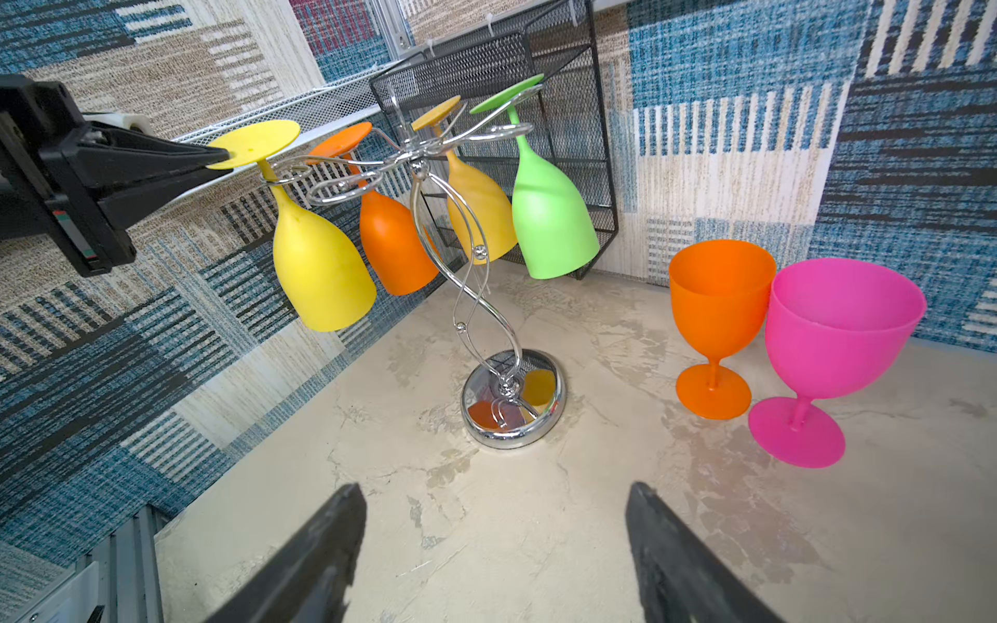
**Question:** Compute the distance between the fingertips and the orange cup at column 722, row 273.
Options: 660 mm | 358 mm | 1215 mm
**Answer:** 358 mm

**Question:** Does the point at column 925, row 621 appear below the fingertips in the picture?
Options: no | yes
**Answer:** yes

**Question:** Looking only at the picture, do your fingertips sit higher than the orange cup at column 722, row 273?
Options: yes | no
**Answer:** no

